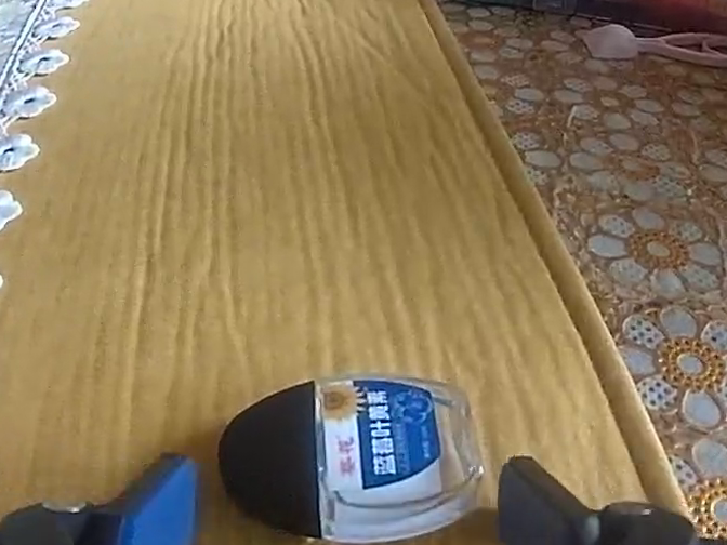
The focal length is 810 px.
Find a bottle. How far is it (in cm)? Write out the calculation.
Position in the image: (353, 455)
Opposite edges: (219, 473), (481, 449)
Apparent size = sqrt((481 - 219)^2 + (473 - 449)^2) = 263 px
Actual size ≈ 5.4 cm
Depth = focal length * actual size / apparent size = 810 * 5.4 / 263 = 16.6 cm
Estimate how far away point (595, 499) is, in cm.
16.6
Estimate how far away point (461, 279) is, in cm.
21.9
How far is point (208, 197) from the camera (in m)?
0.245
